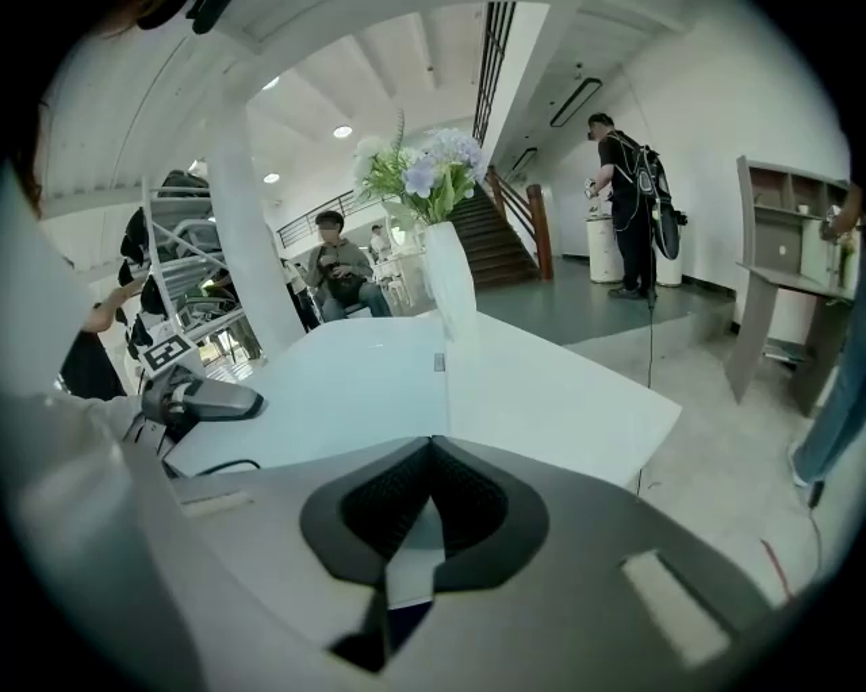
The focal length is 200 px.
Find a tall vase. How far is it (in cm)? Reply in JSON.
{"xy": [445, 291], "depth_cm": 35.3}
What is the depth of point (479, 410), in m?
0.218
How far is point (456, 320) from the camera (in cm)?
37.6
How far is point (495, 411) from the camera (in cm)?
20.9
